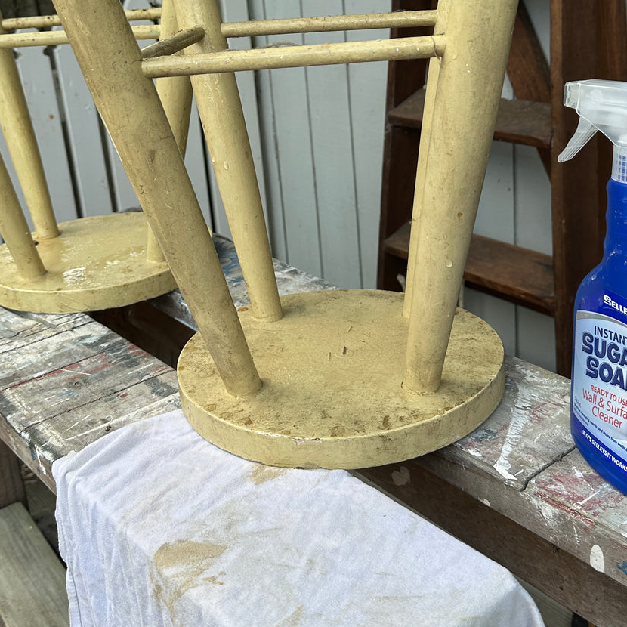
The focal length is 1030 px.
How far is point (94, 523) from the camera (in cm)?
80.9
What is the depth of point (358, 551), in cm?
73.5
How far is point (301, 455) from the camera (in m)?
0.800
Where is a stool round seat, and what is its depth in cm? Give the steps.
Pixel: (340, 385)
Opposite edges: (180, 397), (502, 375)
Apparent size = sqrt((502 - 180)**2 + (397 - 375)**2) = 323 px
Real size ~ 27.0 cm
Distance = focal length * real size / apparent size = 1030 * 27.0 / 323 = 86.1 cm
